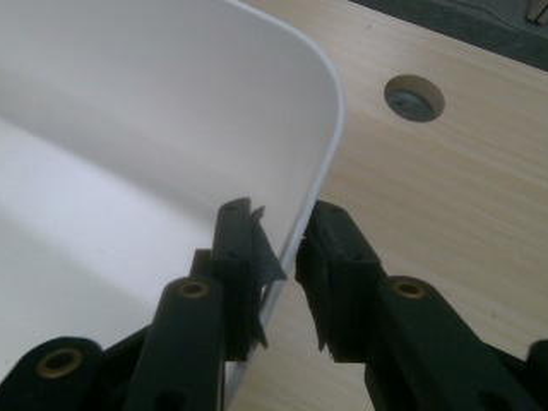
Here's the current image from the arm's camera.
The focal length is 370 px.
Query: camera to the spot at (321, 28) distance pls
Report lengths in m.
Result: ~0.335 m
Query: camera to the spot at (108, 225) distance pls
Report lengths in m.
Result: ~0.236 m
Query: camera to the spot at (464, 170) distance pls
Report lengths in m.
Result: ~0.286 m
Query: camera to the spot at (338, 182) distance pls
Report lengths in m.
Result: ~0.271 m
